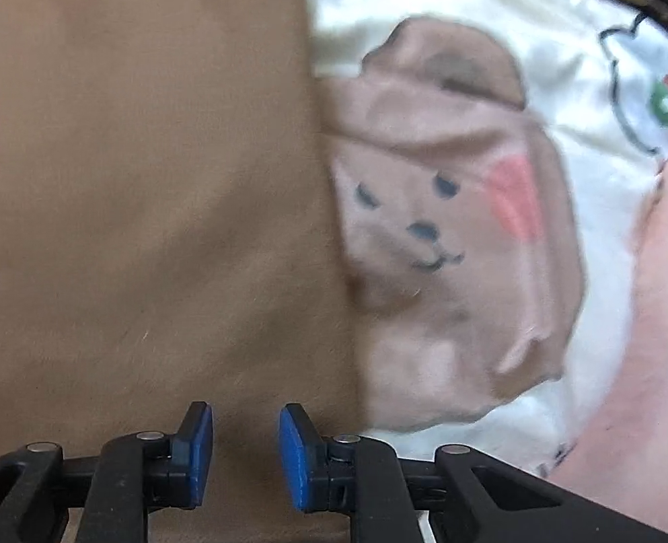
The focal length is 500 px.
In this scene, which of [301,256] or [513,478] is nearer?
[513,478]

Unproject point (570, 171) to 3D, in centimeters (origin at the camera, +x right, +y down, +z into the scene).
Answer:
(11.4, -4.8, 21.6)

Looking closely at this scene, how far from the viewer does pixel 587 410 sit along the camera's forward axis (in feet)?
0.652

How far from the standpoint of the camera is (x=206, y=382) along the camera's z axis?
17.3cm

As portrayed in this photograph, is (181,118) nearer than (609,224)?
Yes

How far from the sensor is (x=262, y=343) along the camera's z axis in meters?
0.177

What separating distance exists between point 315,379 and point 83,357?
8.8 centimetres

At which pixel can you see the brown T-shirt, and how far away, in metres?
(45,218), 0.178 metres

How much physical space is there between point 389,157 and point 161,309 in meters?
0.110

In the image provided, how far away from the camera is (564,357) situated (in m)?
0.201

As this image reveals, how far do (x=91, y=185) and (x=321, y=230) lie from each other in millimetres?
93

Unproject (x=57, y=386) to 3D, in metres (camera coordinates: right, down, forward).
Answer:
(-0.105, 0.044, 0.167)

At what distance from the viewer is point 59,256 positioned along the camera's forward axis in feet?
0.577

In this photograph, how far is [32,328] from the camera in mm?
170

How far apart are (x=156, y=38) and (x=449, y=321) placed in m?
0.175

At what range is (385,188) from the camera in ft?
0.650

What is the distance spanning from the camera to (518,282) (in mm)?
200
